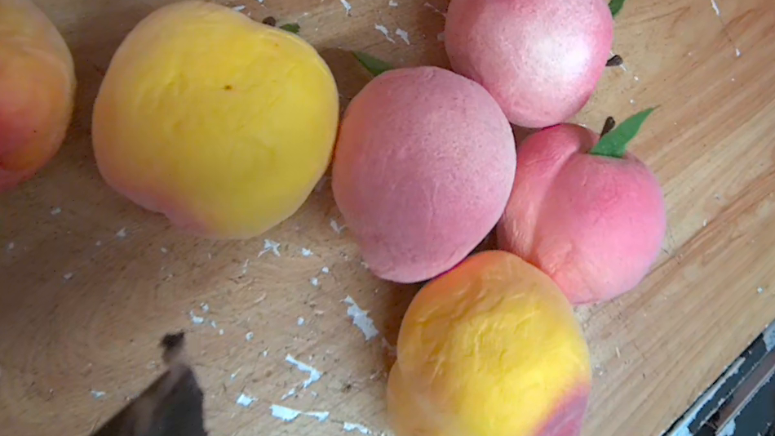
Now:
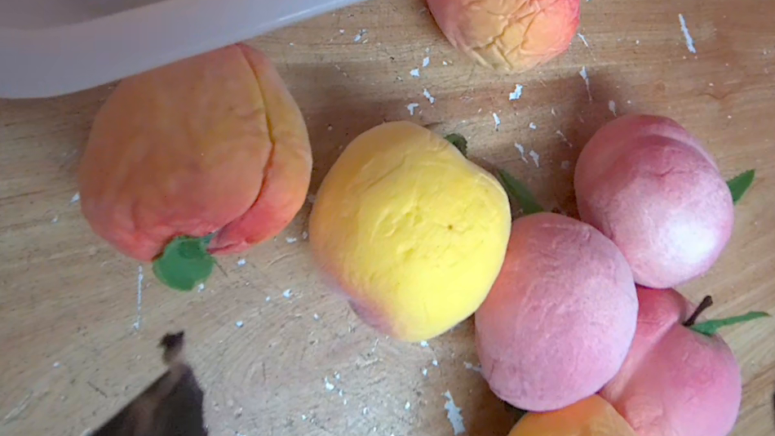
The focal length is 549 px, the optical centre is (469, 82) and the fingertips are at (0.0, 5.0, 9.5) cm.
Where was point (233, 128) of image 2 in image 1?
out of view
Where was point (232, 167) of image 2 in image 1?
out of view
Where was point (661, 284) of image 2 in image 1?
[549, 117]
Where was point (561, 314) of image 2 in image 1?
[402, 159]
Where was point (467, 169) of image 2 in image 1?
[248, 27]
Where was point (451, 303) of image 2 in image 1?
[260, 176]
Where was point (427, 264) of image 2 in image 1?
[208, 134]
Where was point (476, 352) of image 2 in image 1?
[354, 241]
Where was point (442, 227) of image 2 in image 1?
[217, 89]
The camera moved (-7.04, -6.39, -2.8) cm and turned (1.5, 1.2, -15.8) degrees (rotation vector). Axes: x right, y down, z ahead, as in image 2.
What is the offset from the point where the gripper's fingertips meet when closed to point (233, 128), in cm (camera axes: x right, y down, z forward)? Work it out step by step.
Match in image 1: out of view, so can't triangulate
Depth by eye ≈ 17.2 cm
Right of the camera = (x - centre x) · depth / focal length = (233 - 469) · 17.2 / 549 = -7.4 cm
Down from the camera = (y - centre y) · depth / focal length = (128 - 82) · 17.2 / 549 = 1.4 cm
From the fingertips = (right, down, depth) - fingertips = (-7.4, 1.4, 17.2) - (0.0, 5.0, 9.5) = (-7.4, -3.6, 7.7) cm
Between the fingers? no
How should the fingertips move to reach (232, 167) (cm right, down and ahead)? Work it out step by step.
Match in image 1: out of view, so can't triangulate
Depth by eye ≈ 17.1 cm
Right of the camera = (x - centre x) · depth / focal length = (232 - 469) · 17.1 / 549 = -7.4 cm
Down from the camera = (y - centre y) · depth / focal length = (167 - 82) · 17.1 / 549 = 2.6 cm
From the fingertips = (right, down, depth) - fingertips = (-7.4, 2.6, 17.1) - (0.0, 5.0, 9.5) = (-7.4, -2.4, 7.6) cm
Between the fingers? no
